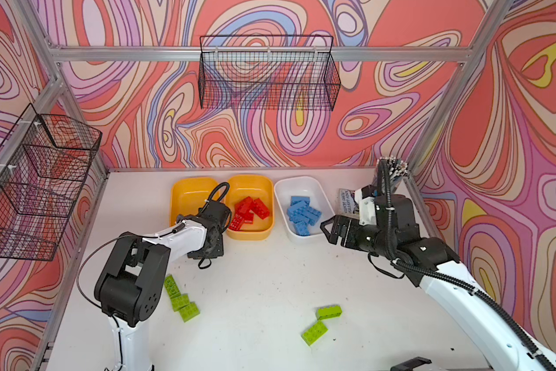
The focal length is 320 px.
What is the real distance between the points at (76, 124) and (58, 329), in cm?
54.8
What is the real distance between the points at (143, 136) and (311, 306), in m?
0.818
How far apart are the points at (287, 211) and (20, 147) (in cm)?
74.5
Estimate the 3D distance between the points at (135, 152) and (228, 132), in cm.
36.7
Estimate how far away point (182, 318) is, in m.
0.858
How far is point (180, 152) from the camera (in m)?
1.234
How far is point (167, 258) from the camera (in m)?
0.547
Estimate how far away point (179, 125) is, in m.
1.149
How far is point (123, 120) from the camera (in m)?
1.127
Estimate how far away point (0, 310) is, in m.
0.744
